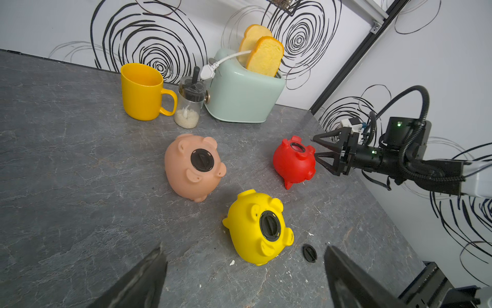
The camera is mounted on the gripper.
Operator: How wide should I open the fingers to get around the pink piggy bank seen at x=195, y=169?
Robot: About 0.109 metres.
